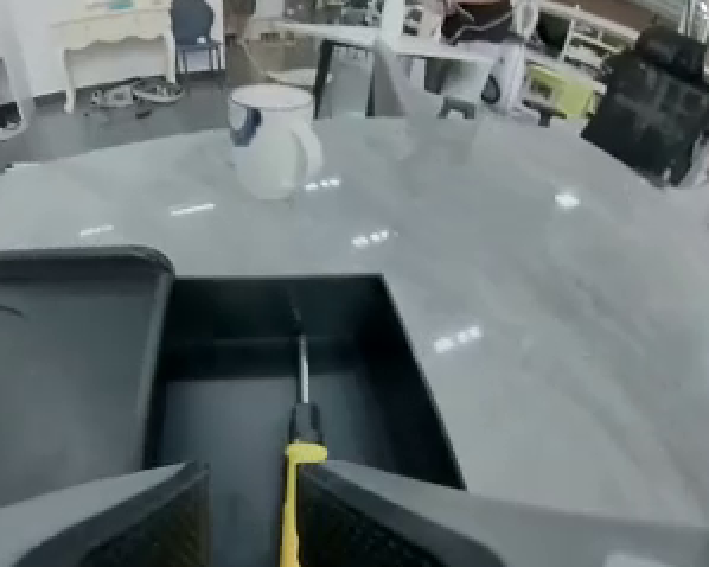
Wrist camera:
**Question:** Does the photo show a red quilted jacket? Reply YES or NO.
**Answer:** NO

**Question:** Is a black container in the frame? Reply YES or NO.
**Answer:** YES

